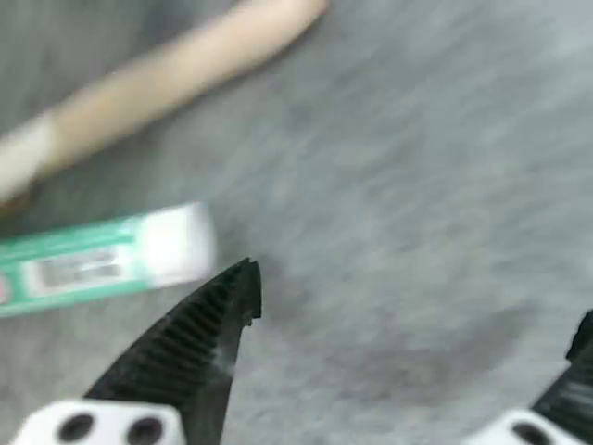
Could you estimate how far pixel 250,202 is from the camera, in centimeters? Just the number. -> 11.8
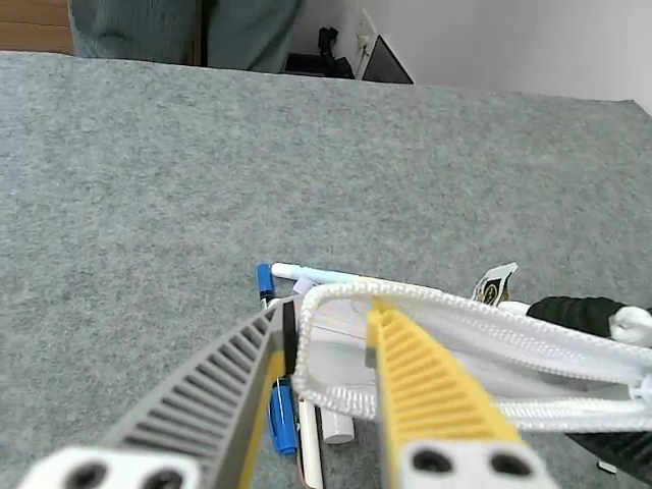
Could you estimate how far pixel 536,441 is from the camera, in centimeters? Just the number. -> 32.8
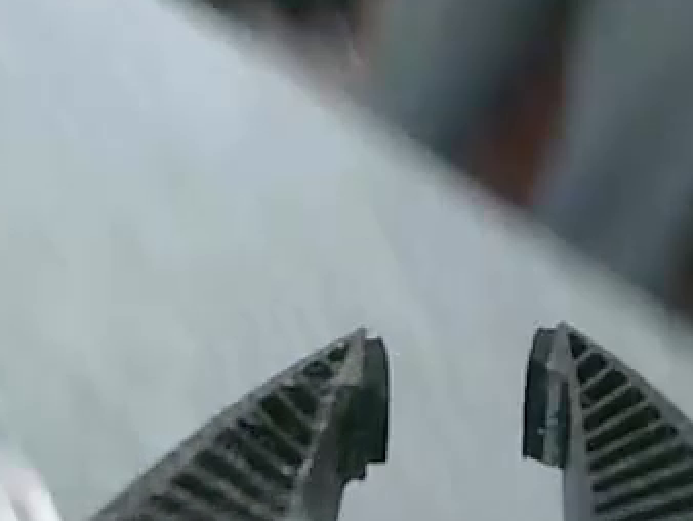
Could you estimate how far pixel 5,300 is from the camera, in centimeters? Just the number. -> 41.1
